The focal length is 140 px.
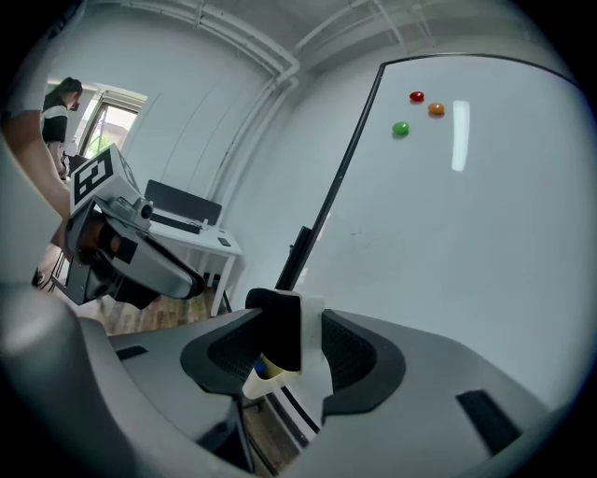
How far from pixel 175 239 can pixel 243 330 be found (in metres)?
1.123

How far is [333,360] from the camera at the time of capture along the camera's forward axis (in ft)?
0.249

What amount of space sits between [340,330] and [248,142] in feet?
6.125

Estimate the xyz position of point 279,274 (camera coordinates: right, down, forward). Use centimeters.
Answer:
(-10.8, 21.6, 88.1)

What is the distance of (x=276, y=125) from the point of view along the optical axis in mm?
1486

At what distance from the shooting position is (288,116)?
1511mm

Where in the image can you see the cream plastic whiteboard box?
(273, 381)

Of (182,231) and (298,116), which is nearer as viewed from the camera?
(182,231)

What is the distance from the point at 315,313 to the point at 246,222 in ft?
4.782

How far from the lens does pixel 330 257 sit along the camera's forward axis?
8.95 inches

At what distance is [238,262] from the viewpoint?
137.5cm

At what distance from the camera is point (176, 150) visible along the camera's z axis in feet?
3.357

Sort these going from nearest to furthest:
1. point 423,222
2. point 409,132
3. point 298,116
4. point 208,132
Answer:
point 423,222 → point 409,132 → point 208,132 → point 298,116

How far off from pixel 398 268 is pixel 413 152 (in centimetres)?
17.4

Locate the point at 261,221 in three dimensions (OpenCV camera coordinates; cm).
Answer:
(-30.7, -16.5, 122.1)

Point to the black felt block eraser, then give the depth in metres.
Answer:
(277, 327), 0.096 metres

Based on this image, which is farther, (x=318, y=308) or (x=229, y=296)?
(x=229, y=296)

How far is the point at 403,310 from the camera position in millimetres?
131

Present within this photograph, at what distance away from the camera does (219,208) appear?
1411 millimetres
